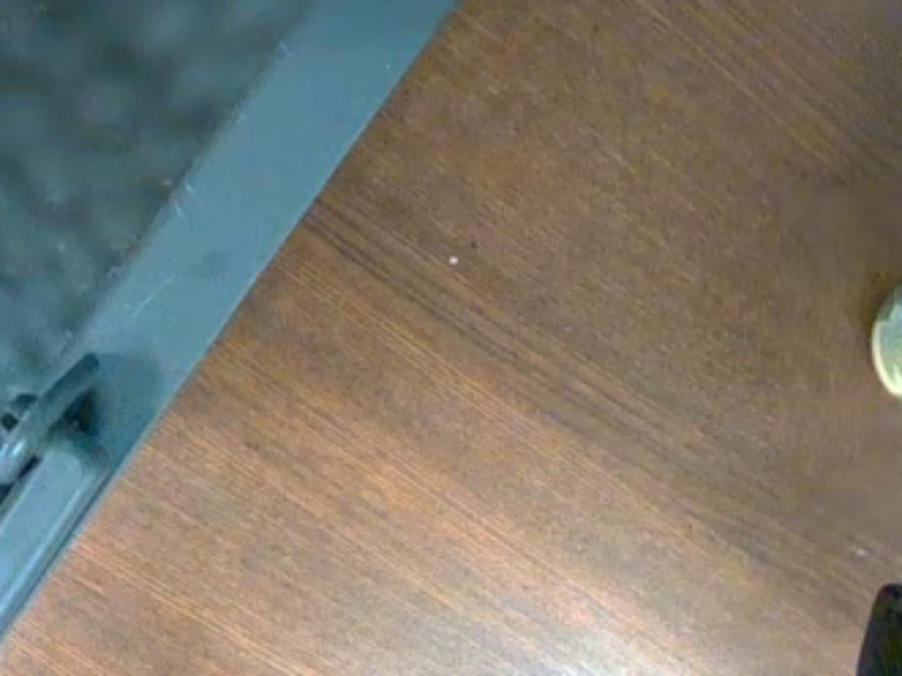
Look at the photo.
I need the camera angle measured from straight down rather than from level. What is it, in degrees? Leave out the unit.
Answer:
8
